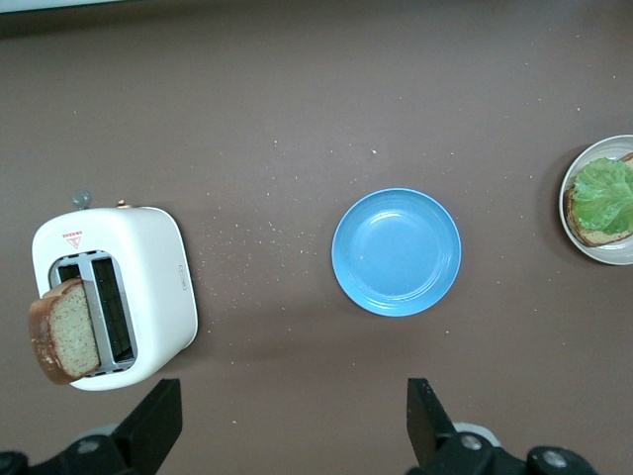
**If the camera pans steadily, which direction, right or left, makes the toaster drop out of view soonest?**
right

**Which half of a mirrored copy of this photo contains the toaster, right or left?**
right

